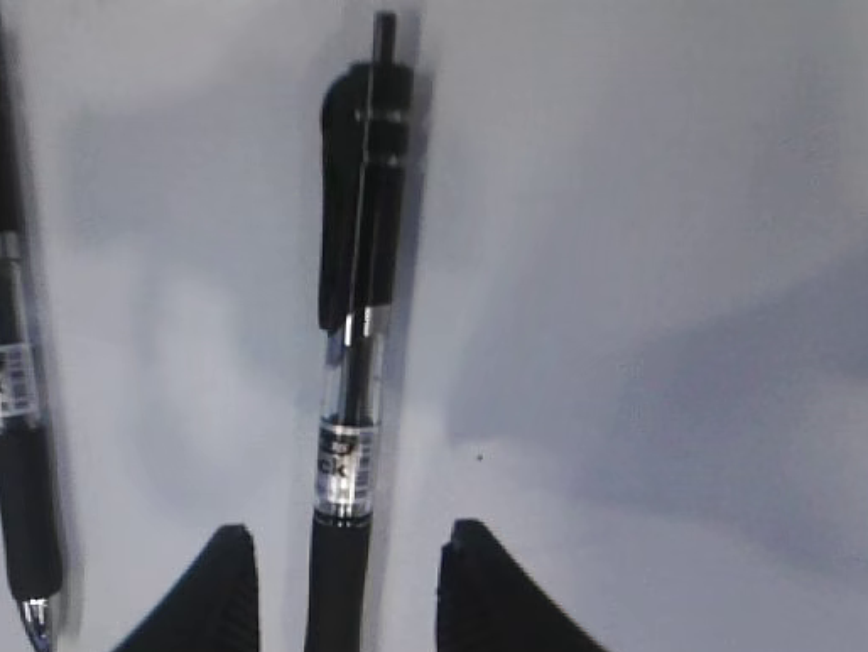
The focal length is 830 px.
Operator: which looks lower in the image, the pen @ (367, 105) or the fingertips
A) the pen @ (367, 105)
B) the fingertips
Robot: B
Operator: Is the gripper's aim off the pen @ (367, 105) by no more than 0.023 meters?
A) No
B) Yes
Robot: A
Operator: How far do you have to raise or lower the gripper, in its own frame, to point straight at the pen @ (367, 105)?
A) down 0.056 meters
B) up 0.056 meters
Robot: B
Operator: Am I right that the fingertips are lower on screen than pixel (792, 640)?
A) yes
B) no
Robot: B
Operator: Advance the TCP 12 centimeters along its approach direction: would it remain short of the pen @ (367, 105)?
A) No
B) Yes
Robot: A
